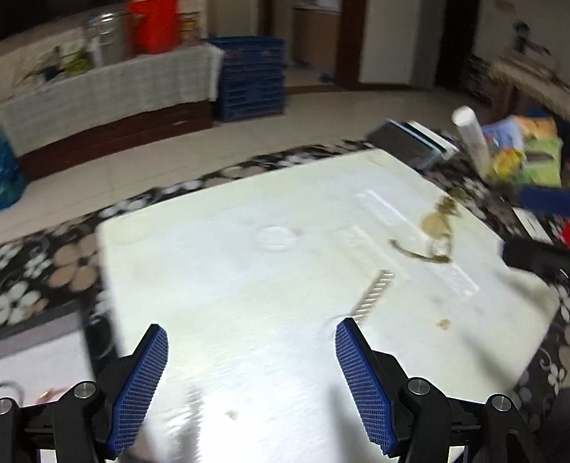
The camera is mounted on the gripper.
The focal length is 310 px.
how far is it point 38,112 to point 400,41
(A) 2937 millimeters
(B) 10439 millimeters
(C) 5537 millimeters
(A)
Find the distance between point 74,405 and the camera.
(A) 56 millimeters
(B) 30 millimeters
(A)
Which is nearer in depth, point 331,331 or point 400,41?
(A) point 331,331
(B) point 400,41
(A)
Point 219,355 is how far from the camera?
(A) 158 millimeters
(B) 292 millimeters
(A)
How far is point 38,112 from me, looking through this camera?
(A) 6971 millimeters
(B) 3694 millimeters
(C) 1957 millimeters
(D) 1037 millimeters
(D)
